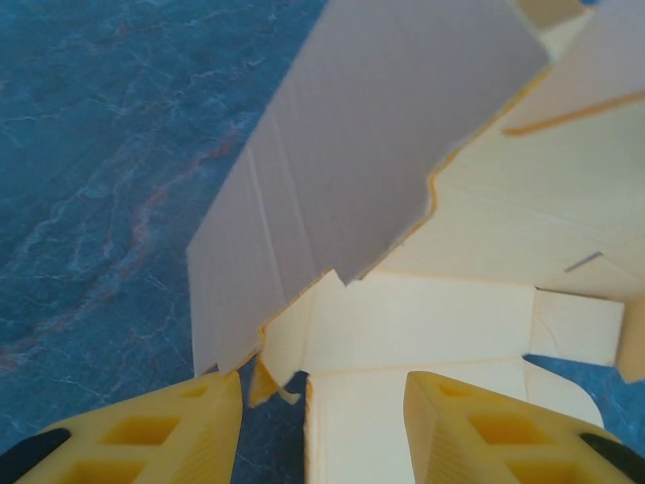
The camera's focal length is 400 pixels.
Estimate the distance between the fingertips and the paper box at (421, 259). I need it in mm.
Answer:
96 mm
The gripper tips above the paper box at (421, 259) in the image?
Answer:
no
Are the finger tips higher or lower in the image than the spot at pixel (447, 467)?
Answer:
higher
